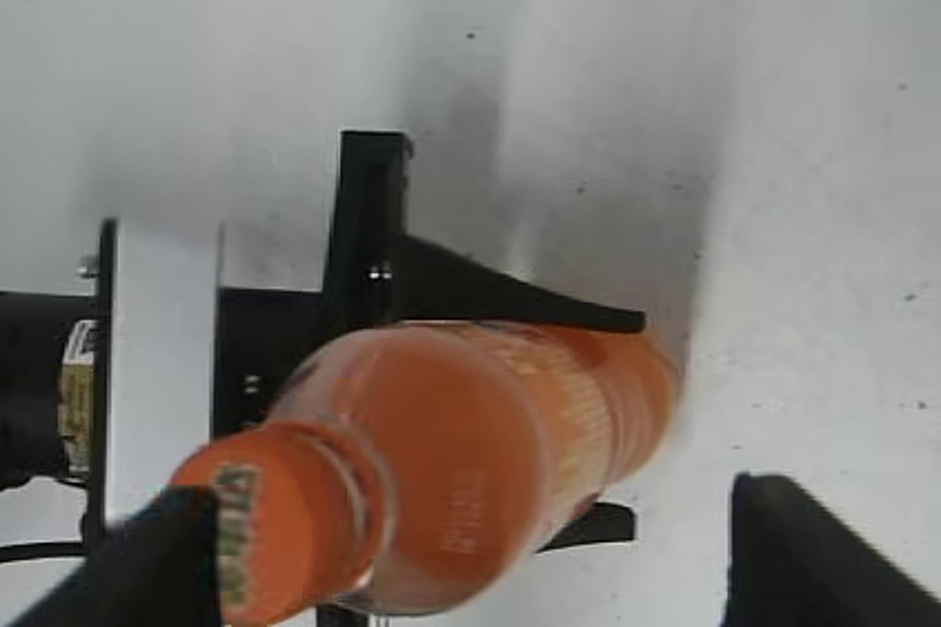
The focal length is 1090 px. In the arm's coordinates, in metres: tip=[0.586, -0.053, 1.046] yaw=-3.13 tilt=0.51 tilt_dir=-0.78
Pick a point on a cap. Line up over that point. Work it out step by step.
Cap: at (256, 523)
Spot straight below the gripper: (746, 357)
Error right in the image: about -0.046 m
Error up in the image: about -0.005 m
Image right, in the arm's axes = (cos(yaw), sin(yaw)) = (cos(-3.13), sin(-3.13)) = (-1.000, -0.012)
Image up, in the arm's axes = (-sin(yaw), cos(yaw)) = (0.012, -1.000)
Move = error right * image right + error up * image up = -0.046 * (-1.000, -0.012) + (-0.005) * (0.012, -1.000) = (0.046, 0.006) m
Target = tip + move = (0.586, -0.053) + (0.046, 0.006) = (0.632, -0.047) m
Distance to move = sqrt(0.046^2 + 0.006^2) = 0.046 m
Already lined up (within 0.02 m)? 0.046 >= 0.02, so no
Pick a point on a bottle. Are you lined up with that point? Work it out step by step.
Bottle: at (481, 456)
Spot straight below the gripper: (746, 357)
Error right in the image: about -0.028 m
Error up in the image: about -0.003 m
Image right, in the arm's axes = (cos(yaw), sin(yaw)) = (cos(-3.13), sin(-3.13)) = (-1.000, -0.012)
Image up, in the arm's axes = (-sin(yaw), cos(yaw)) = (0.012, -1.000)
Move = error right * image right + error up * image up = -0.028 * (-1.000, -0.012) + (-0.003) * (0.012, -1.000) = (0.028, 0.003) m
Target = tip + move = (0.586, -0.053) + (0.028, 0.003) = (0.614, -0.050) m
Distance to move = sqrt(0.028^2 + 0.003^2) = 0.028 m
Lined up (within 0.02 m)? 0.028 >= 0.02, so no
